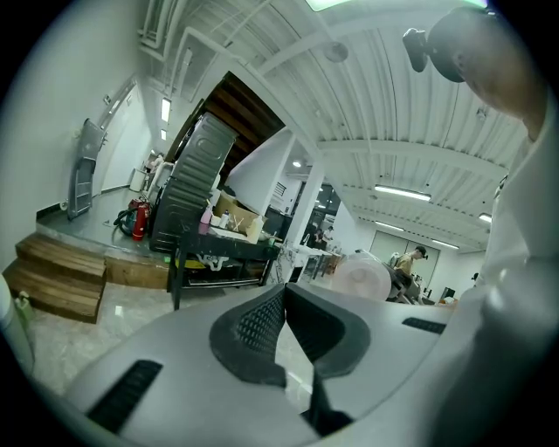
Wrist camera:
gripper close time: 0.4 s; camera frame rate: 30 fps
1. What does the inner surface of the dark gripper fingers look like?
It has a grid-like pattern of small holes or bumps.
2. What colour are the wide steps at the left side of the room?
Brown
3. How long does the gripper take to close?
0.4 s
4. depth of the surface at (221, 106)
I need it in cm. Reply in plain English.
It's 163 centimetres away.
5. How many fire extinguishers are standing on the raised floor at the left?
One
